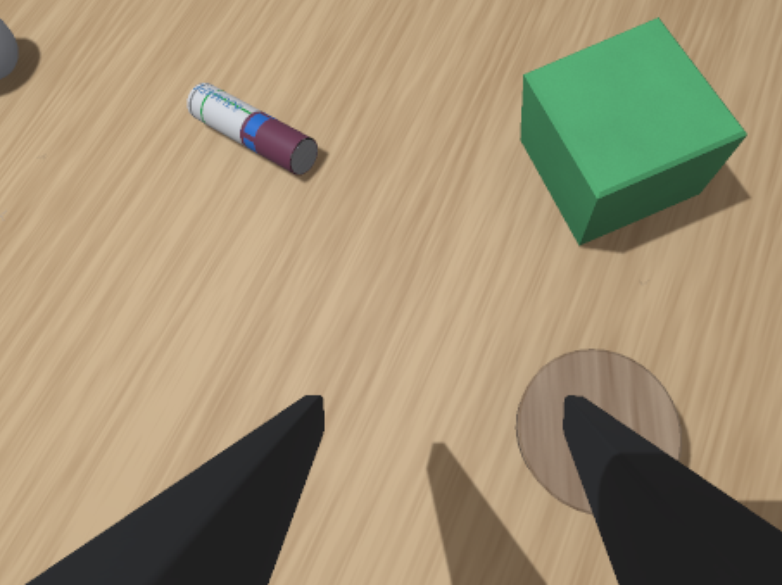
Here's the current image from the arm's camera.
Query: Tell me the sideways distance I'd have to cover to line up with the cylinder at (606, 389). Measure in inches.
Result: Close to 2.1 inches to the right.
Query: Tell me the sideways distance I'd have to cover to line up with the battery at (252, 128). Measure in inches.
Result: Close to 3.4 inches to the left.
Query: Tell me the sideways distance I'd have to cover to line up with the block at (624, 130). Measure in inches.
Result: Close to 2.4 inches to the right.
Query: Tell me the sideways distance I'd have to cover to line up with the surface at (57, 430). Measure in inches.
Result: Close to 6.3 inches to the left.
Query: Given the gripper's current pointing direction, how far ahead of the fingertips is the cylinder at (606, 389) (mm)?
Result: Approx. 33 millimeters.
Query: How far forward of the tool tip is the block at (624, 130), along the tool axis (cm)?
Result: That'd be 5.7 centimeters.
